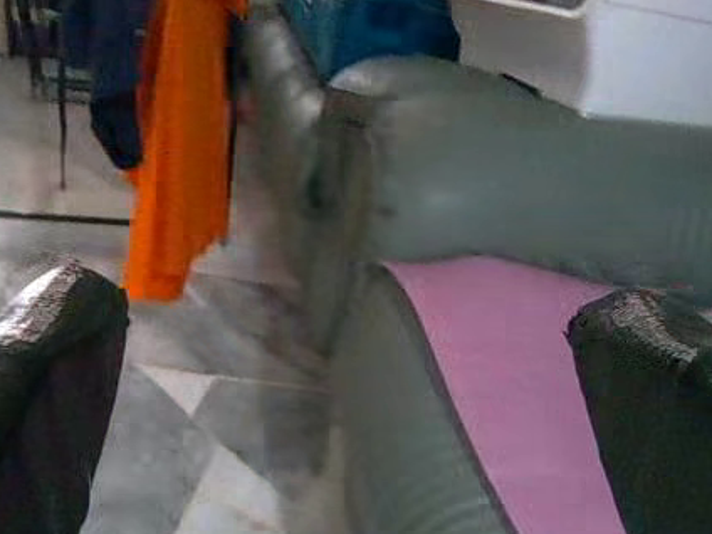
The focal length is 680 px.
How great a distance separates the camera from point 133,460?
0.987 m

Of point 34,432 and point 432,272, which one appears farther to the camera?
point 432,272

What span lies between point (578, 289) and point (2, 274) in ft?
3.456

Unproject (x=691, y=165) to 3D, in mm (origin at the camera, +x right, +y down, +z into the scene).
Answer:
(413, -125, 895)

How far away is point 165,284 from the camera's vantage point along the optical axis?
104.9cm

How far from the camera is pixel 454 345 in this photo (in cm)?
68.6

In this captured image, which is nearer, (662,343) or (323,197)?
(662,343)

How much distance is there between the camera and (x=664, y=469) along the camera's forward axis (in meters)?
0.081

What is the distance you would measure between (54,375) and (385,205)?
0.729m

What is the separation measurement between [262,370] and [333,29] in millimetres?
591

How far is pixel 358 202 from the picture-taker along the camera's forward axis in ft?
3.220

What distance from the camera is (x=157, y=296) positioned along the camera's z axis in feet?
3.459

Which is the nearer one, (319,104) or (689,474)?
(689,474)

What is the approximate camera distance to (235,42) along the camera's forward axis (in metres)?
0.980

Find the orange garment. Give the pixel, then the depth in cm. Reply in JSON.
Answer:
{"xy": [185, 88], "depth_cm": 90.8}

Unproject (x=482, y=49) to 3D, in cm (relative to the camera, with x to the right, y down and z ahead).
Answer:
(18.5, -32.1, 104.1)

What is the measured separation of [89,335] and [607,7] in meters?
0.862

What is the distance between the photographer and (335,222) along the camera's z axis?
1105 millimetres
